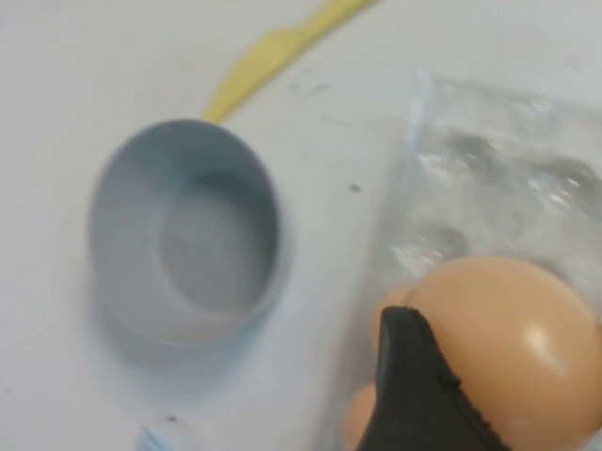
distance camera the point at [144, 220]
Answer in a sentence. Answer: It's roughly 359 mm from the lens.
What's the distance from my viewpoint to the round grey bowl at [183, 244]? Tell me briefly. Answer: 356 mm.
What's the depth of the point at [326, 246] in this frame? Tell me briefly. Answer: Close to 322 mm.
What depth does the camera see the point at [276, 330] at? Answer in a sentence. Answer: The depth is 328 mm.
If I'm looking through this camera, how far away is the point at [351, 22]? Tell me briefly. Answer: Looks like 330 mm.
